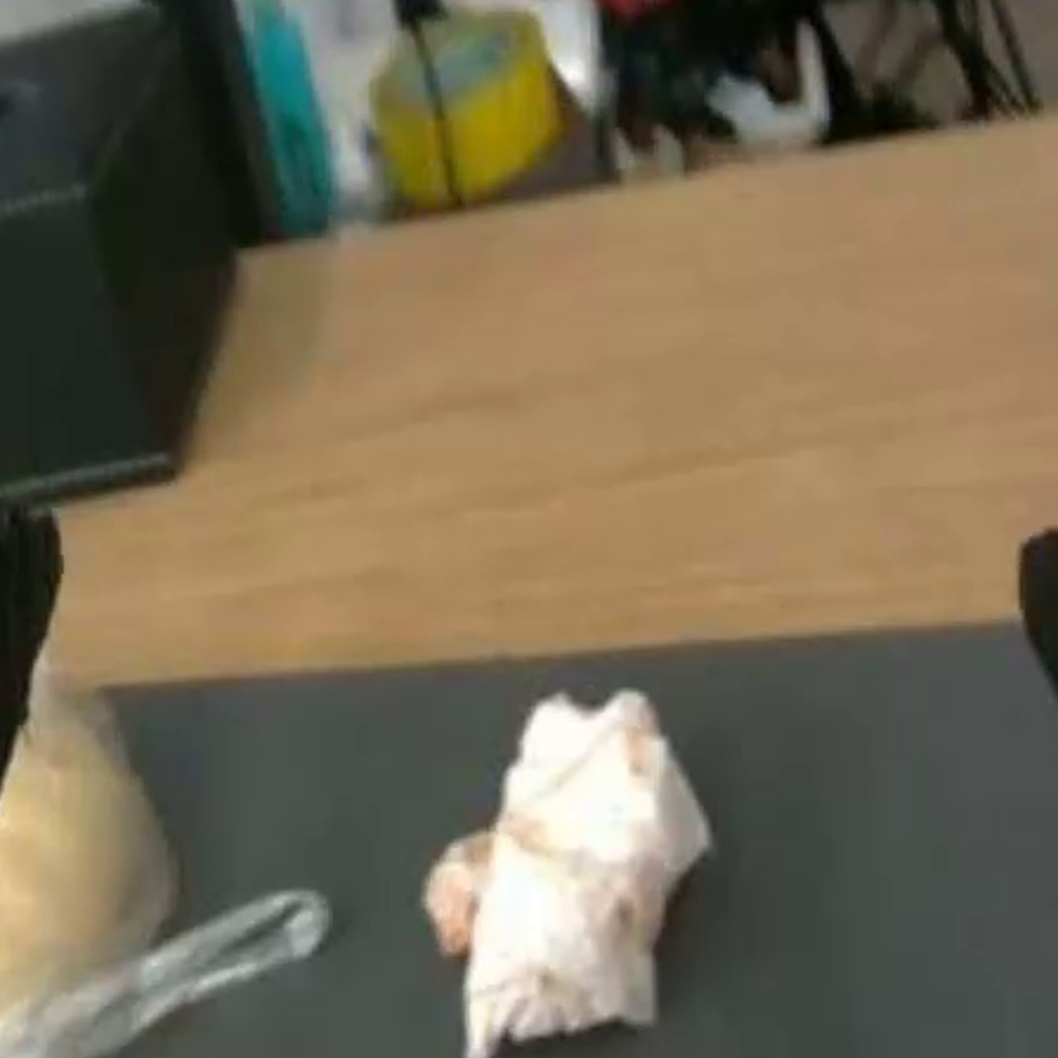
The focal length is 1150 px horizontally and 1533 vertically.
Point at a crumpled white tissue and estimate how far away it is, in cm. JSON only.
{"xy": [570, 874], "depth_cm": 23.3}
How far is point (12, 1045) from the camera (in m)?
0.245
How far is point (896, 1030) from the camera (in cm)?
22.8
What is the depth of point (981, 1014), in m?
0.226
